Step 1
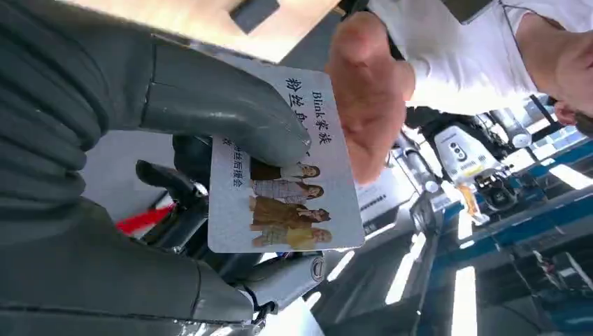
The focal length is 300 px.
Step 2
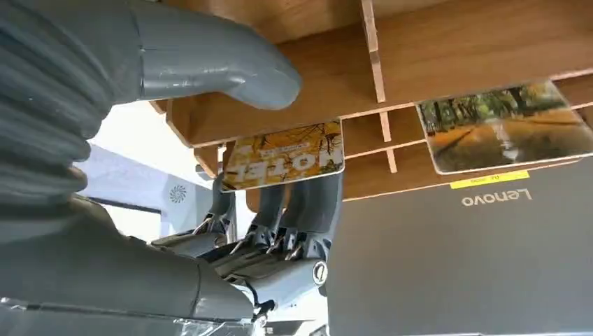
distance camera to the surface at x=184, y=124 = 15.3 cm
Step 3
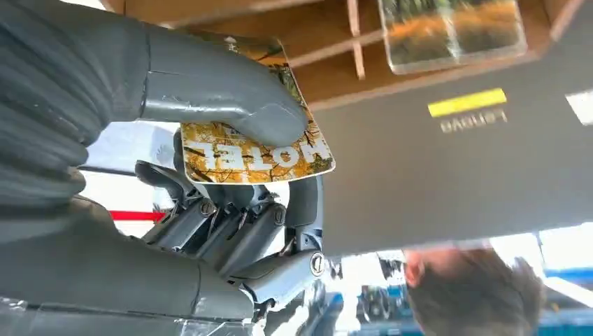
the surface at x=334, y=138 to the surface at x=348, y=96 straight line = 16.6 cm
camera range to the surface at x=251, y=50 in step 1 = 65.8 cm
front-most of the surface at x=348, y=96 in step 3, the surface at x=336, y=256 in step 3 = the surface at x=348, y=96 in step 3
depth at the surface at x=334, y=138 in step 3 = 33.8 cm
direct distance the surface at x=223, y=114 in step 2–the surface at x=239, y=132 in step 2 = 1.7 cm
